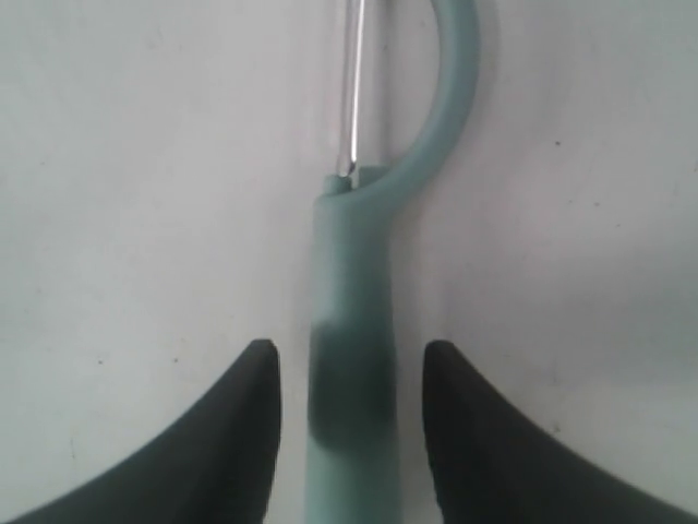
Measured from the fingertips, the peeler seen at (352, 250) is three centimetres away.
